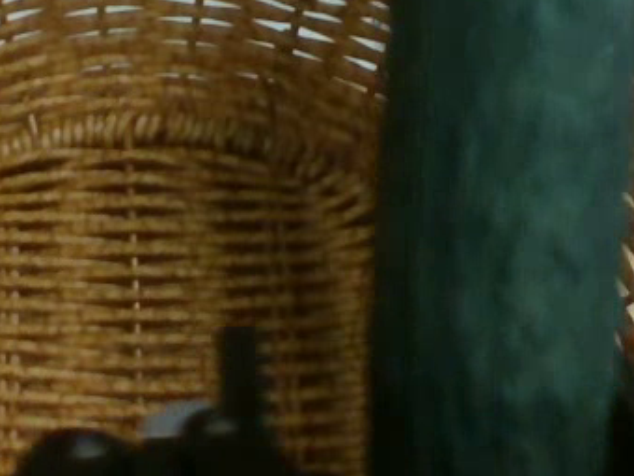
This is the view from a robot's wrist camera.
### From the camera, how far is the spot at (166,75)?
Around 260 mm.

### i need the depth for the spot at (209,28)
Around 253 mm.

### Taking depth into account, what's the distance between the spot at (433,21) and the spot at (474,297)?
Around 42 mm.

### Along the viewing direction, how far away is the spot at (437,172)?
Around 170 mm.

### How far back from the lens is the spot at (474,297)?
Around 164 mm.

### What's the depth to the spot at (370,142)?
Around 255 mm.

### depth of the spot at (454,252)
Around 166 mm.

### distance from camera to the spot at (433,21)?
Around 172 mm.

